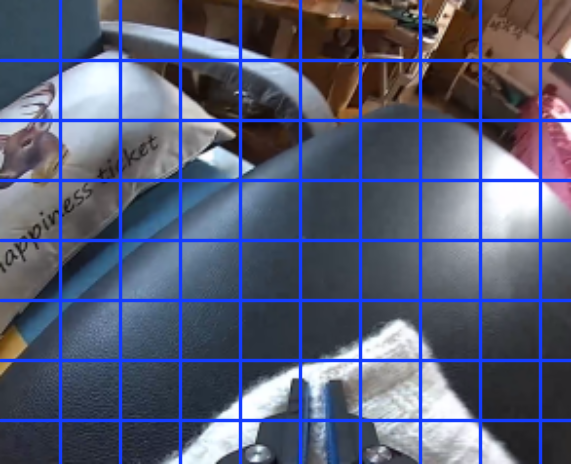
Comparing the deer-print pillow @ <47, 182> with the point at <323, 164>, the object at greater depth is the deer-print pillow @ <47, 182>.
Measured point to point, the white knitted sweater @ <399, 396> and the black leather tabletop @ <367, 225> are 11.0 centimeters apart.
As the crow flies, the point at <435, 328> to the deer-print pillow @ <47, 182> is 41.7 centimeters.
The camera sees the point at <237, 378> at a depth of 12.9 centimeters.
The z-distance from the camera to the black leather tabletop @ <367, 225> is 20.7 centimeters.
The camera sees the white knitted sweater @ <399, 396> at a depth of 13.3 centimeters.
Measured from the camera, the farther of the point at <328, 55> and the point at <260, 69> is the point at <328, 55>.
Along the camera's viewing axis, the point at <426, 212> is 23.1 centimeters out.
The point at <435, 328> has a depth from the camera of 16.3 centimeters.
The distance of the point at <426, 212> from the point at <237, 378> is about 18.2 centimeters.
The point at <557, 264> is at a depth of 23.8 centimeters.
